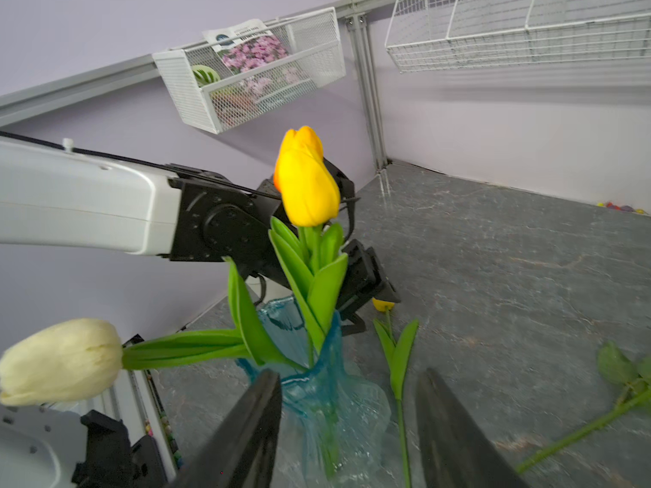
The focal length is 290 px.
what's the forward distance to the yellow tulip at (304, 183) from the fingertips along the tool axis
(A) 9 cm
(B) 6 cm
A
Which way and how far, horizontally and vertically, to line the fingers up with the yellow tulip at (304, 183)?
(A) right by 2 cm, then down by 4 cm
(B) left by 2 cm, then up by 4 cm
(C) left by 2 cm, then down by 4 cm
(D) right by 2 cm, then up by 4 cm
B
